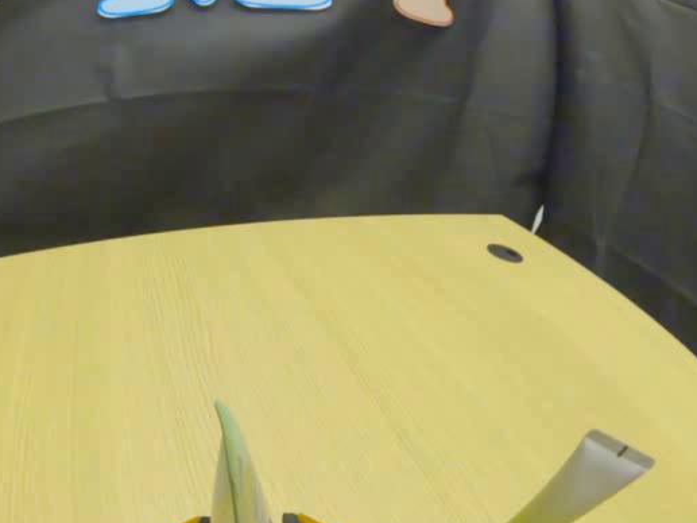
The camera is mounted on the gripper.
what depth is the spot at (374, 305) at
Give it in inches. About 18.6 in.
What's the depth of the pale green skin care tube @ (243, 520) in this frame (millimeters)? Looks like 97 mm.
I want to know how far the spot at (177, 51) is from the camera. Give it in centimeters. Roughly 68.8 cm.
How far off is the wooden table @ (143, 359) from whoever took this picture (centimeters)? That's 34.2 cm.
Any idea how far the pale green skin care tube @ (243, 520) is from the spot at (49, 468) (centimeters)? Roughly 22.7 cm.
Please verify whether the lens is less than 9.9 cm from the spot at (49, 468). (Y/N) N.
